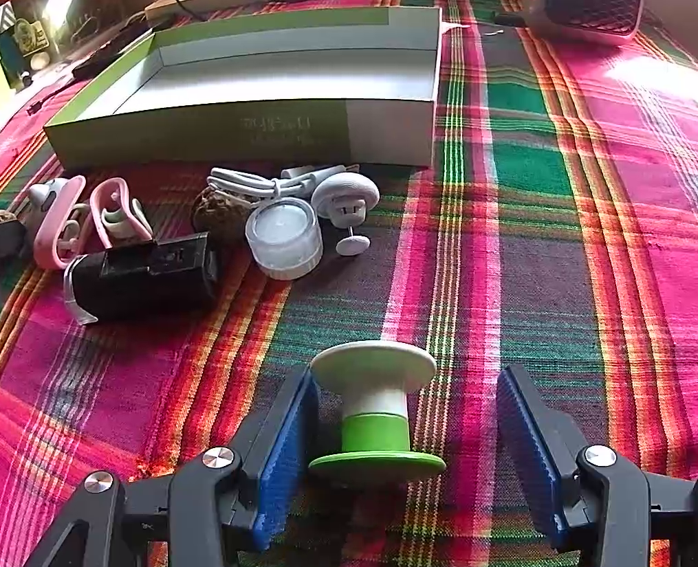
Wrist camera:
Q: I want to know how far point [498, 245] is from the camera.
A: 6.2 inches.
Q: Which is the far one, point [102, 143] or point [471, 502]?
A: Point [102, 143].
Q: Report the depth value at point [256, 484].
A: 2.9 inches.
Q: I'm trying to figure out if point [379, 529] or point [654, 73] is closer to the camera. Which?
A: Point [379, 529].
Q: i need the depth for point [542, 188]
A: 6.9 inches.
